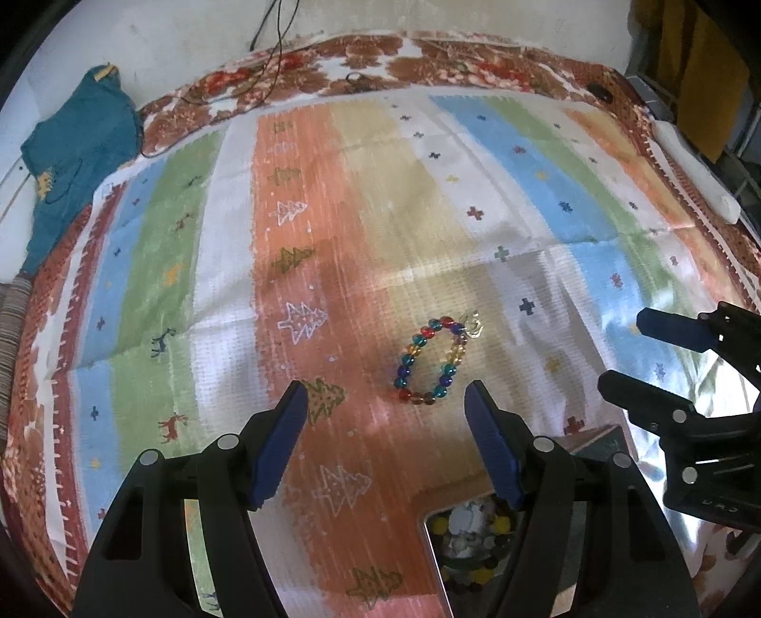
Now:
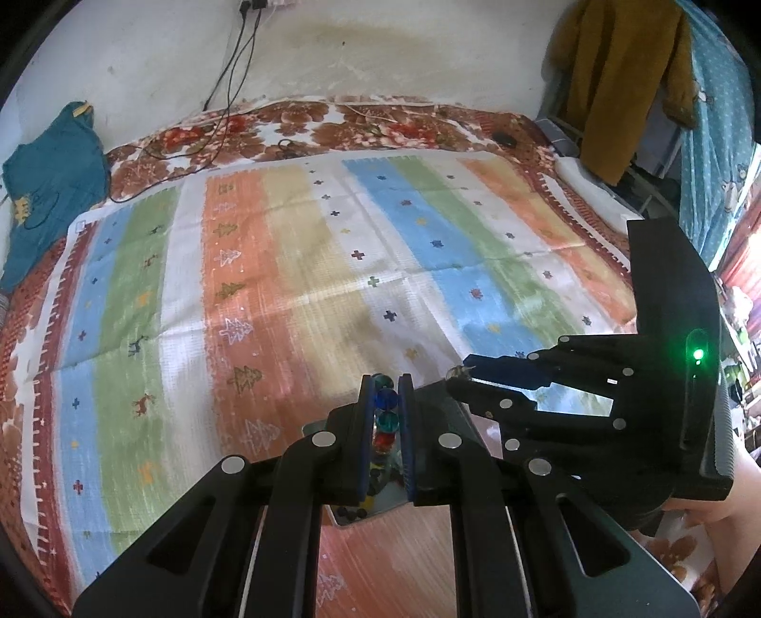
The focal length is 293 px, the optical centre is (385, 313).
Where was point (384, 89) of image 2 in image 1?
[461, 26]
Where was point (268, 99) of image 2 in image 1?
[327, 34]
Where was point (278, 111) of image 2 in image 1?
[342, 45]
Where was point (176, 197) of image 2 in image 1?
[219, 142]
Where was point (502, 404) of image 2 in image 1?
moved
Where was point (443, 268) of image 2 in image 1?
[579, 241]
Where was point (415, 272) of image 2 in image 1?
[551, 243]
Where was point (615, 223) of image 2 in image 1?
[716, 205]
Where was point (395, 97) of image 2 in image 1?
[476, 35]
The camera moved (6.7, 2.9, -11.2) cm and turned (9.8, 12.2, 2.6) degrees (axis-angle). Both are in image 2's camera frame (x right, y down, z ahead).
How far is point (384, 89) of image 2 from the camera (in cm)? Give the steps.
Match in image 1: (461, 26)
Lens distortion: too large to triangulate
Depth by eye ≈ 78.8 cm
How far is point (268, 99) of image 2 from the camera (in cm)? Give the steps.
Match in image 1: (327, 34)
Lens distortion: too large to triangulate
Depth by eye ≈ 67.7 cm
